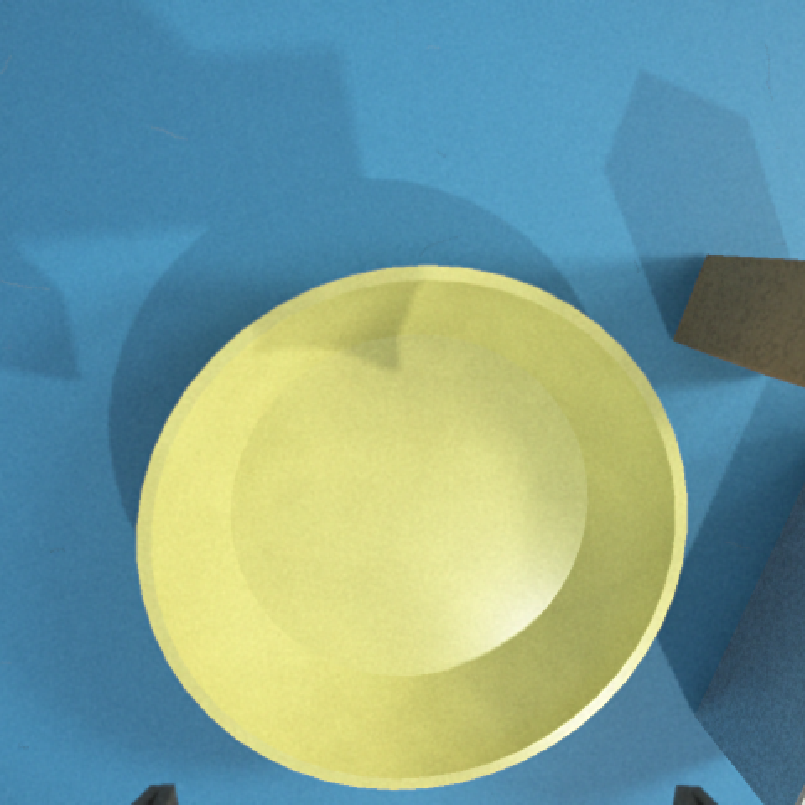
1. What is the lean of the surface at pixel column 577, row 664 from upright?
Roughly 33°
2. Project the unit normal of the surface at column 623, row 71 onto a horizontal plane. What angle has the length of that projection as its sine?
Roughly 0°
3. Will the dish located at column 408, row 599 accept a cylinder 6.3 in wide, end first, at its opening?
No
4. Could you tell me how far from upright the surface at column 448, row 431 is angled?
Roughly 90°
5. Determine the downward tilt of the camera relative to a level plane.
Roughly 77°
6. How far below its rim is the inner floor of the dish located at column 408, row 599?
Roughly 0.8 in
